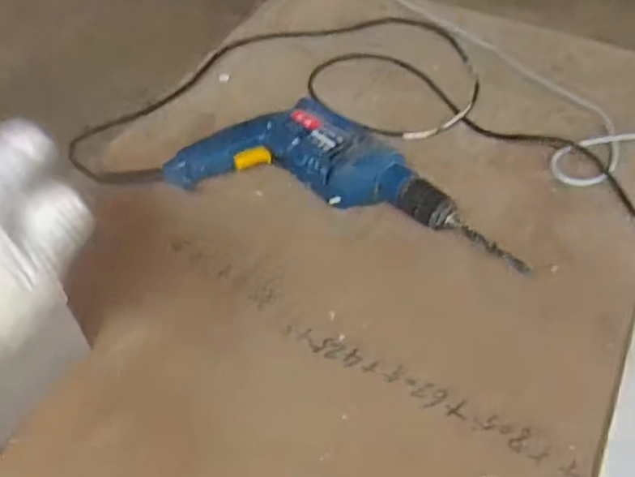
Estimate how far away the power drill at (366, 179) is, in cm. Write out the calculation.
Edges: (161, 174), (526, 264)
Actual size ≈ 40.8 cm
Size in pixels = √((526 − 161)² + (264 − 174)²) = 376 px
Focal length ≈ 640 px
Depth = focal length × actual size ÷ size in pixels = 640 × 40.8 ÷ 376 = 69.4 cm
